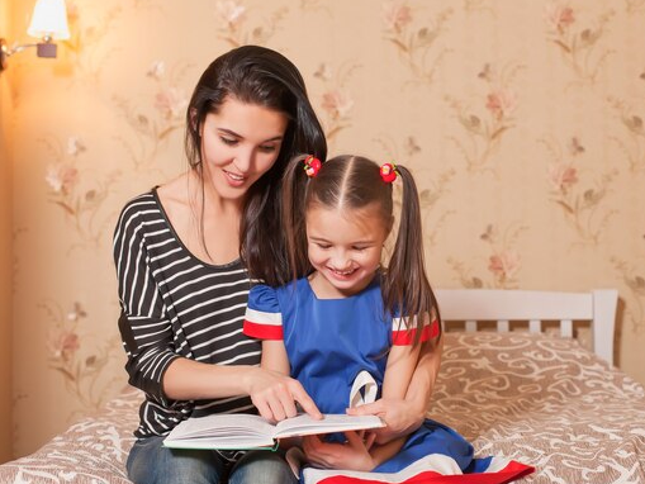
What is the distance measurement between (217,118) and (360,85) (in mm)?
1391

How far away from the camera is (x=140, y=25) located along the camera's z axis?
2961 mm

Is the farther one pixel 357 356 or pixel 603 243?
pixel 603 243

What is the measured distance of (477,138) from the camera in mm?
2987

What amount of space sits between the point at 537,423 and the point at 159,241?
101cm

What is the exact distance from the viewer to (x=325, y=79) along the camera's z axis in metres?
2.97

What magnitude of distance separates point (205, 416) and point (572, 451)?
74 cm

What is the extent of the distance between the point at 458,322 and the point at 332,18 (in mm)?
1058

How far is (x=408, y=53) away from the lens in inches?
117

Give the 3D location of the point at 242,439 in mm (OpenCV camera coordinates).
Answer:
(-117, 290, 1369)

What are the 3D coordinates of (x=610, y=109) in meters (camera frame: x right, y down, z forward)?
(0.94, -0.43, 3.00)

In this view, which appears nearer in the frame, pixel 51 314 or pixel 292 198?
pixel 292 198

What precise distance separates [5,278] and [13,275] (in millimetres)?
57

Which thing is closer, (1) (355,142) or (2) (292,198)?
(2) (292,198)

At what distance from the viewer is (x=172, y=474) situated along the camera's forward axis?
1459 millimetres

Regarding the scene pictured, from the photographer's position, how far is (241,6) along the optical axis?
9.69 ft

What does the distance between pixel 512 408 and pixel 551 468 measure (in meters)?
0.63

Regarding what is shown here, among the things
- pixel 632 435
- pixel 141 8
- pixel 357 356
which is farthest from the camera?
pixel 141 8

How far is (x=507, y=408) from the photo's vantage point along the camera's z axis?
2.33 metres

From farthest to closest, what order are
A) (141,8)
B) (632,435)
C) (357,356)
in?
(141,8) → (632,435) → (357,356)

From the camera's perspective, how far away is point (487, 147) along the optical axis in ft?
9.82

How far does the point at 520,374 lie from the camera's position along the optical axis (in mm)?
2571

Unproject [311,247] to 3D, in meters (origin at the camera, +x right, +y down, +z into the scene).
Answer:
(-0.02, 0.01, 1.63)
